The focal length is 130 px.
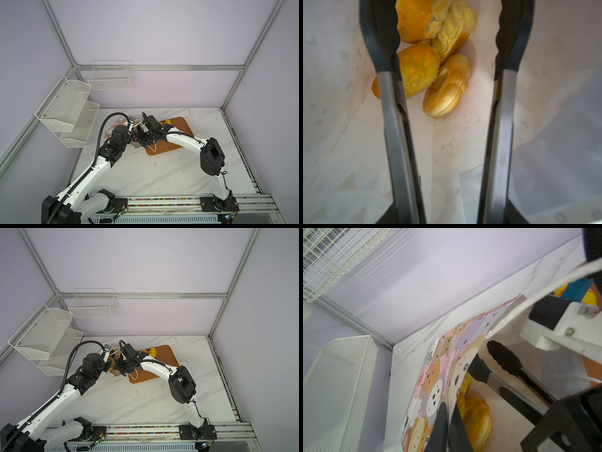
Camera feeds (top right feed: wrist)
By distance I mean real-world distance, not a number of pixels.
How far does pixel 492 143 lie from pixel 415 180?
0.138 ft

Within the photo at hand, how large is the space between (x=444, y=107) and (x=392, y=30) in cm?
11.5

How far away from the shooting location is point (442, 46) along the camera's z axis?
0.178 m

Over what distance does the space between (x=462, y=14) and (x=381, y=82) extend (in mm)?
156

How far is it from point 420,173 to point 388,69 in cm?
20.9

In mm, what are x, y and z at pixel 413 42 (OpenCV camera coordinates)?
(-52, -87, 165)

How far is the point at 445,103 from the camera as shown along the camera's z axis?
17.6cm

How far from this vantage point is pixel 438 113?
0.606 feet

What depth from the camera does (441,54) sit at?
18.2 cm

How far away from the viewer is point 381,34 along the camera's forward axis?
0.206ft

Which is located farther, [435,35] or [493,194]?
[435,35]

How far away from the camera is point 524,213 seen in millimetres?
160

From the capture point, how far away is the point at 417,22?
0.143 meters

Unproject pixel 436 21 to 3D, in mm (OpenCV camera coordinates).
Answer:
(-20, -104, 151)

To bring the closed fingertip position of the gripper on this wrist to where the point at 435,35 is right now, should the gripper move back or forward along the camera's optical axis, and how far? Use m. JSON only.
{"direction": "forward", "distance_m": 0.073}

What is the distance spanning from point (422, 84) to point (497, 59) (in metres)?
0.111

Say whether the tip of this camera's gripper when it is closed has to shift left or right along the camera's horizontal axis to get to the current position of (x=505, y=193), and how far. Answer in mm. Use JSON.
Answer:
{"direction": "right", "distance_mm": 28}

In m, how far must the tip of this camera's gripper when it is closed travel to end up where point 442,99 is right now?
0.104

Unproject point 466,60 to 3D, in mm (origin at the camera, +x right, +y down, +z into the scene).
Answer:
(21, -72, 184)

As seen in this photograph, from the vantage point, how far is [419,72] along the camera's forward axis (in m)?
0.154

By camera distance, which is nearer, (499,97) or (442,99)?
(499,97)

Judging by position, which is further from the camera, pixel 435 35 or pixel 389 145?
pixel 435 35

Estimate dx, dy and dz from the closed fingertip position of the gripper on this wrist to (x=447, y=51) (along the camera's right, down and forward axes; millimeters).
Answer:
(-5, -131, 87)

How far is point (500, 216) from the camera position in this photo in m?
0.061
